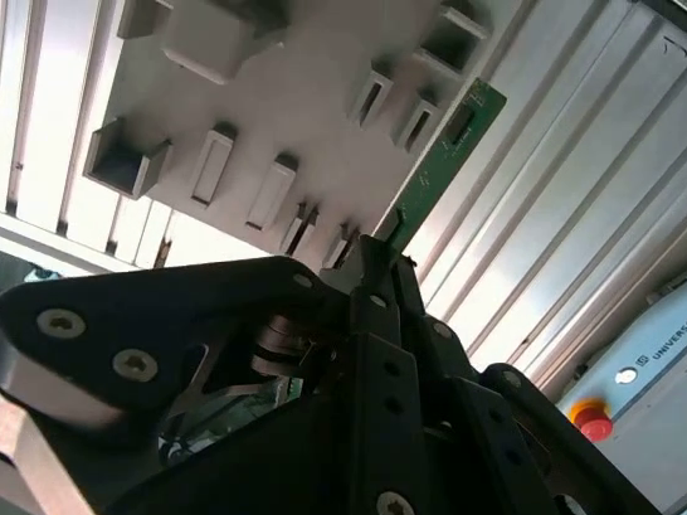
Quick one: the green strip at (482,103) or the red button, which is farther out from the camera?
The red button.

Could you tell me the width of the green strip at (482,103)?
Approx. 0.5 inches.

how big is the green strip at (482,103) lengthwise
Approx. 2.2 inches.

